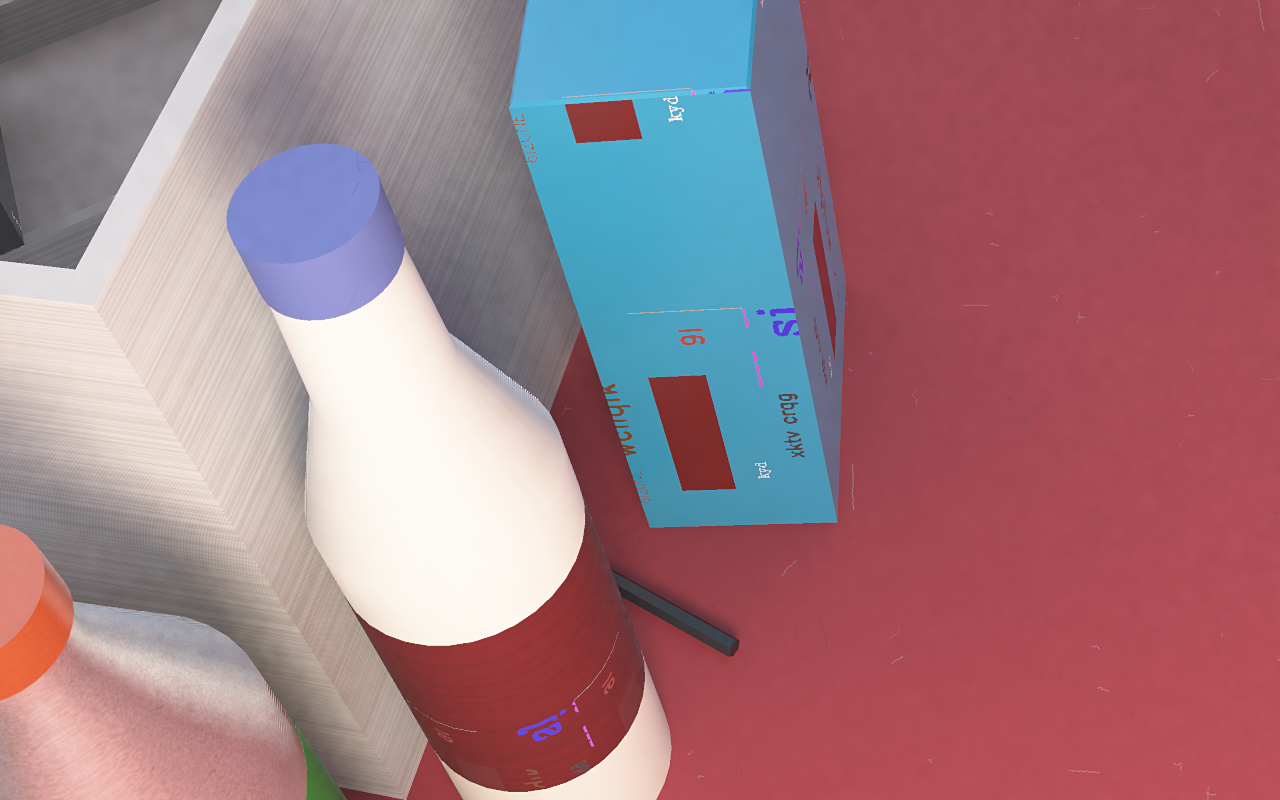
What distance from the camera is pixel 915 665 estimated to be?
1.862ft

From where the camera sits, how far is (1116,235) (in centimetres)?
64.3

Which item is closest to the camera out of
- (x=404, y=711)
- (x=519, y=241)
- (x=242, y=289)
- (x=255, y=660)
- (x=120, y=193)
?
(x=120, y=193)

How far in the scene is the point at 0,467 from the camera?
0.47 metres

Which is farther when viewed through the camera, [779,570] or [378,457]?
[779,570]

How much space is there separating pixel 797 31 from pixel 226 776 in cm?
25.8

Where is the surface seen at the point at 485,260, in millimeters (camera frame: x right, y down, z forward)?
(-43, -39, 580)

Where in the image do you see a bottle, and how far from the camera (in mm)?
[447, 505], 433 mm

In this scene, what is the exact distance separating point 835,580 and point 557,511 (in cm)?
15.5

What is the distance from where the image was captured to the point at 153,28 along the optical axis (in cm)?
66.6

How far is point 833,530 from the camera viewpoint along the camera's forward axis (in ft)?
1.96

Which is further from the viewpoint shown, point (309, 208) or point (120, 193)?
point (120, 193)

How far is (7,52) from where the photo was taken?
2.165ft

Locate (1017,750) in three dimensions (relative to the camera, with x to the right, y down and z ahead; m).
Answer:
(0.100, 0.093, 0.547)

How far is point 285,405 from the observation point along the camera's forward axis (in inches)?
18.81

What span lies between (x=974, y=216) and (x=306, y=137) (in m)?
0.26

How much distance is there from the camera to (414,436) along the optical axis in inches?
16.67

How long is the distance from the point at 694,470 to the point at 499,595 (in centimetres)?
14.1
